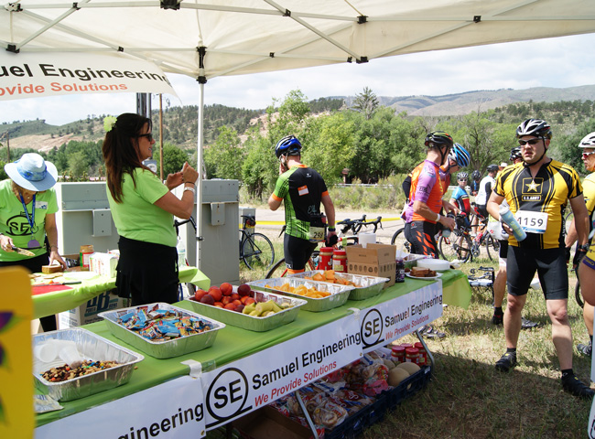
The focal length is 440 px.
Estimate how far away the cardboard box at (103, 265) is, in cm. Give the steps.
Opposite edges: (89, 264), (117, 264)
Physical size ≈ 21.7 cm
Size in pixels = 117 - 89 = 28 px
Depth = focal length · physical size / size in pixels = 440 · 21.7 / 28 = 341.0 cm
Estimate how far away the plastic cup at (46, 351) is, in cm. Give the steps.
Opposite edges: (34, 352), (57, 352)
Physical size ≈ 8.7 cm
Size in pixels = 57 - 34 = 23 px
Depth = focal length · physical size / size in pixels = 440 · 8.7 / 23 = 166.4 cm
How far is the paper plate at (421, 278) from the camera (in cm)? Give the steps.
Opposite edges: (405, 276), (441, 276)
Physical size ≈ 27.6 cm
Size in pixels = 441 - 405 = 36 px
Depth = focal length · physical size / size in pixels = 440 · 27.6 / 36 = 337.3 cm
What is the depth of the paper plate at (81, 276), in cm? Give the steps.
Opposite edges: (63, 276), (98, 276)
Physical size ≈ 27.6 cm
Size in pixels = 98 - 63 = 35 px
Depth = focal length · physical size / size in pixels = 440 · 27.6 / 35 = 347.0 cm
